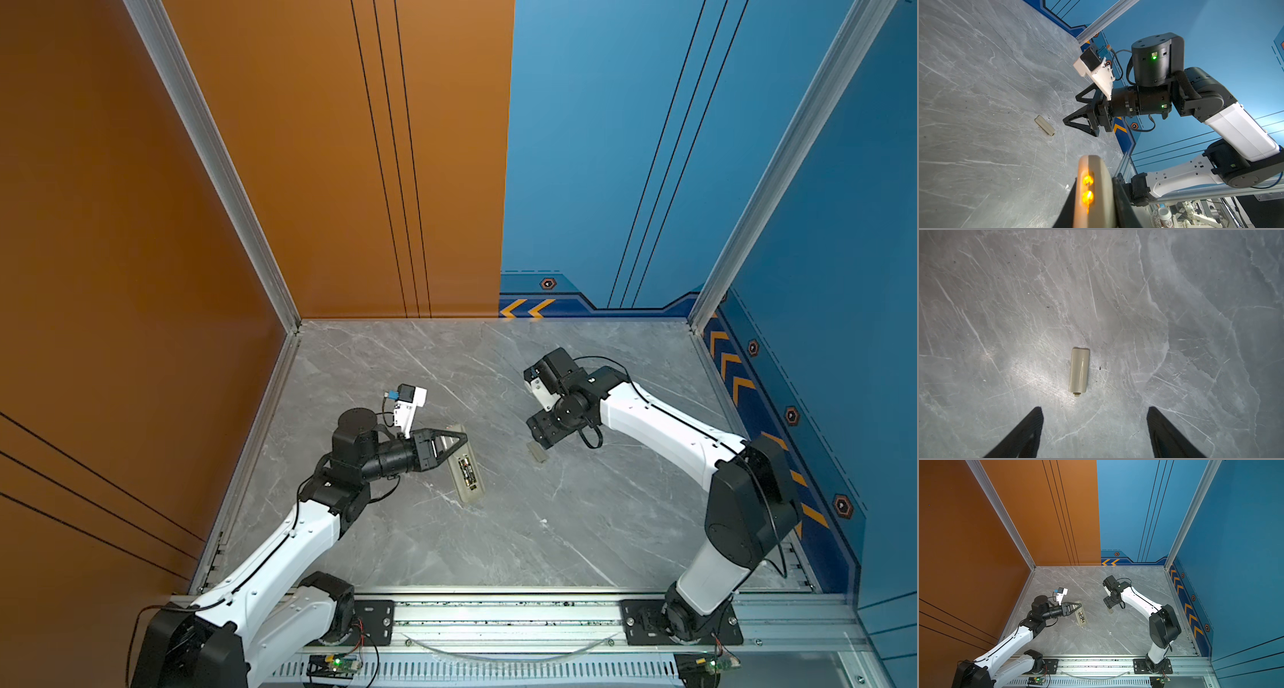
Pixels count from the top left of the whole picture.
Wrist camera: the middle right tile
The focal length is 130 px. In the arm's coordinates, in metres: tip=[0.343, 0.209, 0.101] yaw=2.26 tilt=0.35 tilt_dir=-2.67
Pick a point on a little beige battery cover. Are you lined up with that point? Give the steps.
Little beige battery cover: at (1079, 371)
Going straight down, the gripper lands at: (1090, 370)
Error right in the image ≈ -0.016 m
Error up in the image ≈ 0.001 m
Image right, in the arm's axes = (cos(yaw), sin(yaw)) = (cos(2.26), sin(2.26)) = (-0.636, 0.772)
Image up, in the arm's axes = (-sin(yaw), cos(yaw)) = (-0.772, -0.636)
Move = error right × image right + error up × image up = -0.016 × (-0.636, 0.772) + 0.001 × (-0.772, -0.636) = (0.009, -0.013) m
New position = tip + move = (0.343, 0.209) + (0.009, -0.013) = (0.352, 0.196) m
Distance to move = √(0.009² + (-0.013)²) = 0.016 m
Lined up (within 0.02 m)? 0.016 < 0.02, so yes
